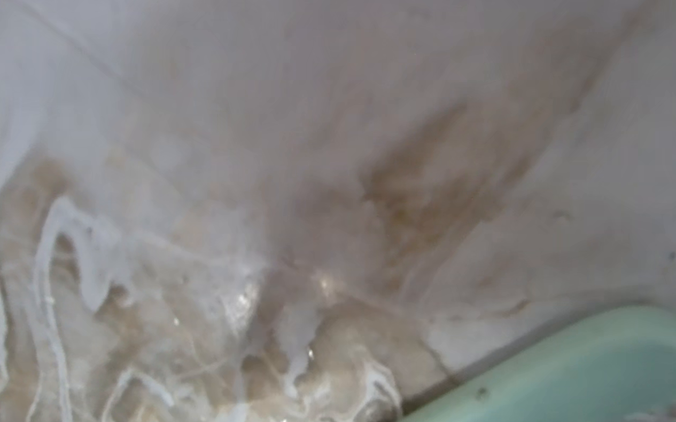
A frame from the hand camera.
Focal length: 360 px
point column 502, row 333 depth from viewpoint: 8 centimeters
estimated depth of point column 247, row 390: 10 centimeters
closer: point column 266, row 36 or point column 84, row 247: point column 266, row 36
